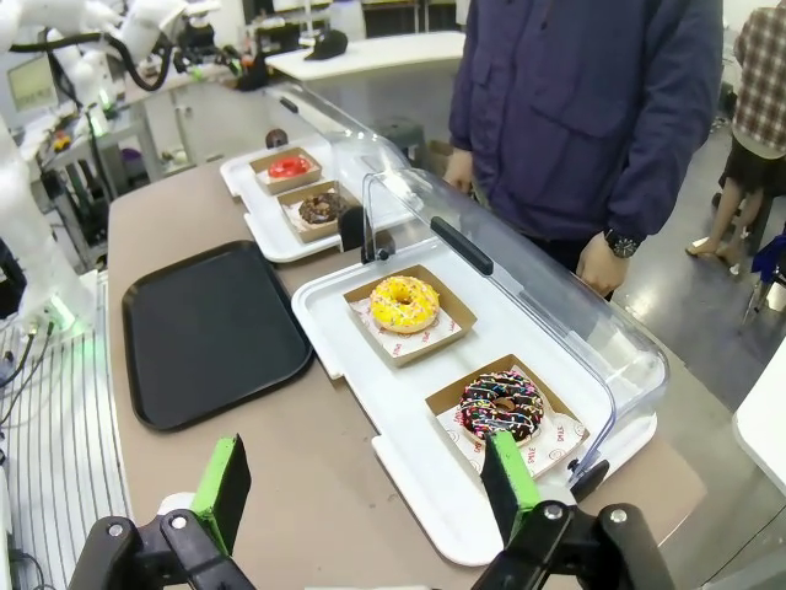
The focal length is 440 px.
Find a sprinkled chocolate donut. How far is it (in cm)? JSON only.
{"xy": [504, 400], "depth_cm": 46.7}
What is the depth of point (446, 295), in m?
0.612
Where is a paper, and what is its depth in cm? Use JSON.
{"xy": [558, 436], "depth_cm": 43.7}
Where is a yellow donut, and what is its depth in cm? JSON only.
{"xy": [405, 304], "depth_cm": 60.5}
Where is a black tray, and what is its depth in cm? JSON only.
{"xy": [214, 334], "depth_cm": 60.7}
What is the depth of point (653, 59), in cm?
49.1
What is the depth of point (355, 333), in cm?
59.4
